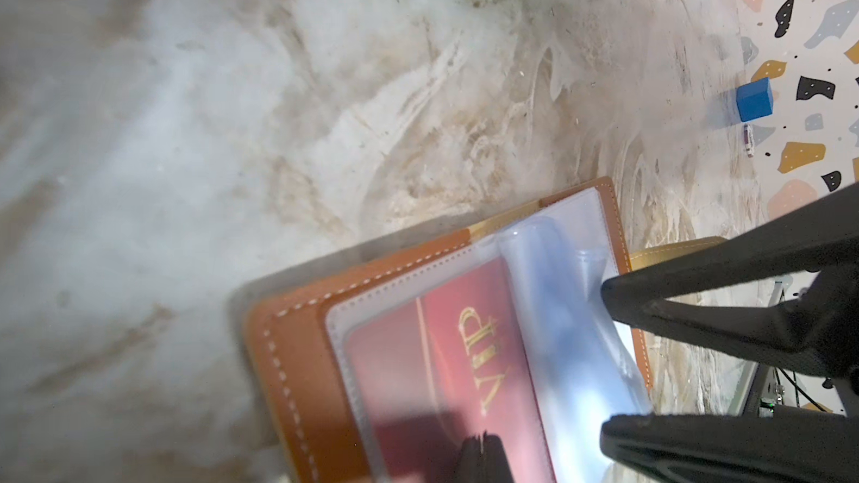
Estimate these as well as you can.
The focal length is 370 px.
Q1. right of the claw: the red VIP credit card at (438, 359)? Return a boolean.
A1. False

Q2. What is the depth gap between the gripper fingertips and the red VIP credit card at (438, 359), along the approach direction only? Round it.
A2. 0.01 metres or so.

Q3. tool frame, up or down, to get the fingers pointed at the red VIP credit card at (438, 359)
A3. The gripper should go up.

